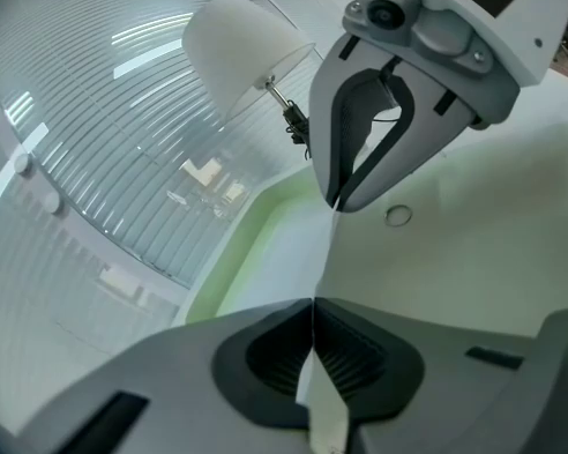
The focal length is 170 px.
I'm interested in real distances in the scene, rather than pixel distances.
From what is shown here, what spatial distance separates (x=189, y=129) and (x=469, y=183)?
416 mm

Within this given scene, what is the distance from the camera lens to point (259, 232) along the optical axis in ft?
0.92

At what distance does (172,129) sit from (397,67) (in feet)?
1.15

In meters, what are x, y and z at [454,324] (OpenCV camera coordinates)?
(0.098, 0.061, 0.067)

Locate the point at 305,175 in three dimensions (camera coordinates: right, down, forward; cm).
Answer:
(2.8, -7.0, 22.6)

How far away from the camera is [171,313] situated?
0.26 m

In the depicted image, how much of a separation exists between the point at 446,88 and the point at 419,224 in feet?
0.34

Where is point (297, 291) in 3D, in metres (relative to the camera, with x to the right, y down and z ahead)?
(0.012, 0.064, 0.167)

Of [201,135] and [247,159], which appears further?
[247,159]

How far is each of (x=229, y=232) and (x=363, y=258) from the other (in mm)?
189

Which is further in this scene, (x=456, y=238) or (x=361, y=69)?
(x=456, y=238)

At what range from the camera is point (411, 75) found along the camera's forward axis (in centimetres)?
5.3

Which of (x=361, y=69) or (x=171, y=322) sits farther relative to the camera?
(x=171, y=322)

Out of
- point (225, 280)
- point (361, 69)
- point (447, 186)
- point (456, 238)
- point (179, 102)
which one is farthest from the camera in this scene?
point (179, 102)

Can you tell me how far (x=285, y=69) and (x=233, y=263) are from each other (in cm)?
34.1

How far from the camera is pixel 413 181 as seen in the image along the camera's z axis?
0.465 ft

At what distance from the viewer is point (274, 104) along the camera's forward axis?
1.357ft

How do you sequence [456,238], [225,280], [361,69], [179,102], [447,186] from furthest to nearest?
[179,102] > [225,280] > [447,186] > [456,238] > [361,69]

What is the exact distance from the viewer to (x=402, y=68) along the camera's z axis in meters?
0.05

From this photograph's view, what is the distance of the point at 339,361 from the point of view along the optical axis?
0.236ft

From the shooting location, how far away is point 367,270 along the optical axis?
0.428 ft

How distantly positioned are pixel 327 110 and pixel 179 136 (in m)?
0.30

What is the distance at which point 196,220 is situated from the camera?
11.65 inches
